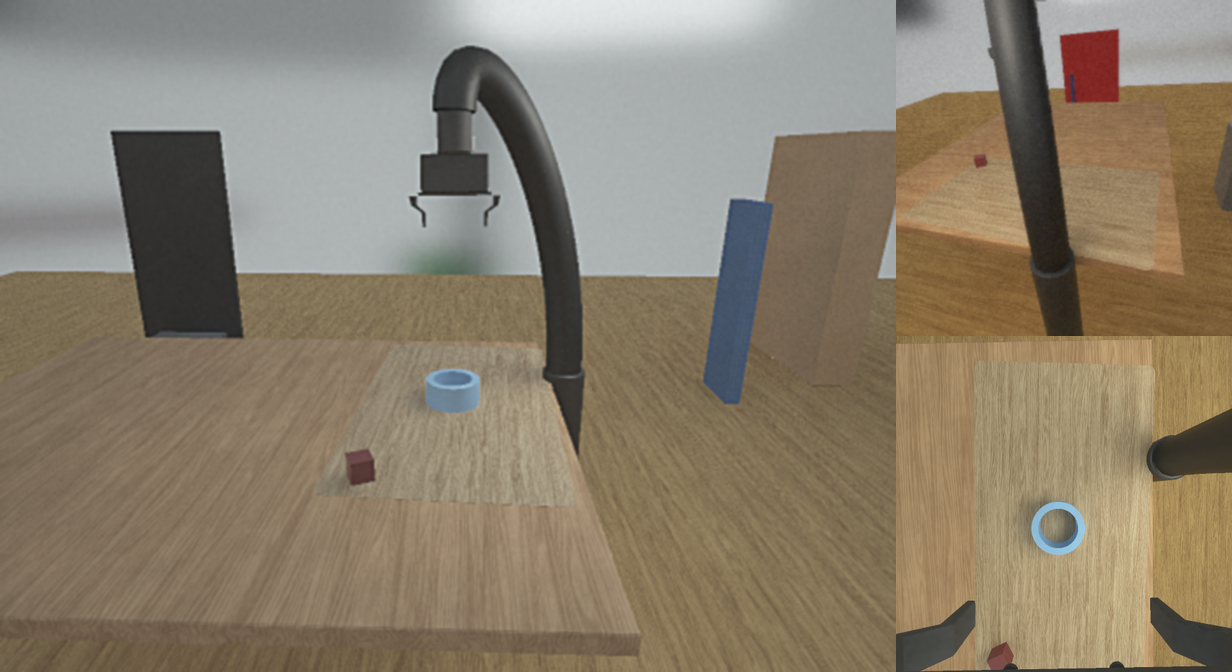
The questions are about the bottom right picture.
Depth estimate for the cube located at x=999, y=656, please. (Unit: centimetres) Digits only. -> 43.9
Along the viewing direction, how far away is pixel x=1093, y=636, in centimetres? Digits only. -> 47.9
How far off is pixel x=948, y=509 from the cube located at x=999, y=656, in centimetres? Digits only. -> 31.7
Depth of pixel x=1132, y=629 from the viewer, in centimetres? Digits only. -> 48.0
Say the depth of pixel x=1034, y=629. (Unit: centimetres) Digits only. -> 47.4
